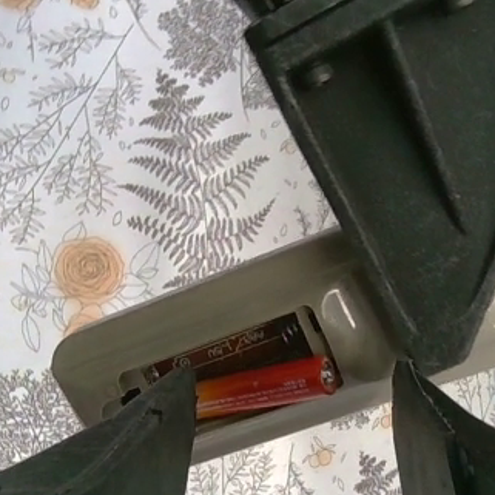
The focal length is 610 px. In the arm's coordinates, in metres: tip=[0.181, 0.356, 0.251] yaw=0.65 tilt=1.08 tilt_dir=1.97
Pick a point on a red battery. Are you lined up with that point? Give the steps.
Red battery: at (293, 381)
Where the gripper would land if it went straight down: (294, 380)
Offset right in the image ≈ 0.000 m
Offset up in the image ≈ 0.000 m
Image right, in the arm's axes = (cos(yaw), sin(yaw)) = (cos(0.65), sin(0.65)) = (0.796, 0.605)
Image up, in the arm's axes = (-sin(yaw), cos(yaw)) = (-0.605, 0.796)
Move = offset right * image right + offset up * image up = 0.000 * (0.796, 0.605) + 0.000 * (-0.605, 0.796) = (0.000, 0.000) m
Target = tip + move = (0.181, 0.356) + (0.000, 0.000) = (0.181, 0.356) m
Distance to move = sqrt(0.000^2 + 0.000^2) = 0.000 m
Lined up (within 0.02 m)? 0.000 < 0.02, so yes
